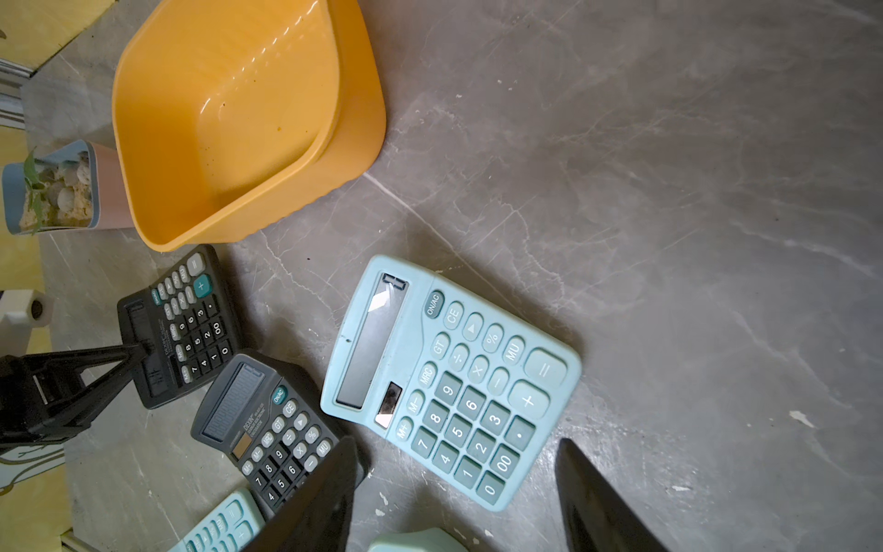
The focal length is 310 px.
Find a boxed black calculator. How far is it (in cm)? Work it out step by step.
Position in the image: (179, 315)
Opposite edges: (161, 276), (198, 386)
Size in pixels = √((198 - 161)² + (386 - 276)²) = 116 px
Actual size ≈ 12.1 cm
Distance = focal length · actual size / size in pixels = 310 · 12.1 / 116 = 32.3 cm
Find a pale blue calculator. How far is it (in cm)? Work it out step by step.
Position in the image: (458, 382)
Opposite edges: (342, 322), (546, 438)
Size in pixels = √((546 - 342)² + (438 - 322)²) = 235 px
Actual size ≈ 14.8 cm
Distance = focal length · actual size / size in pixels = 310 · 14.8 / 235 = 19.5 cm
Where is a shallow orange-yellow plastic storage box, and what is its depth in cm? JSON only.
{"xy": [249, 113], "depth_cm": 29.9}
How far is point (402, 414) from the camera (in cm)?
22.0
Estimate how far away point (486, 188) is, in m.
0.21
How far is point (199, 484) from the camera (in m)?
0.37
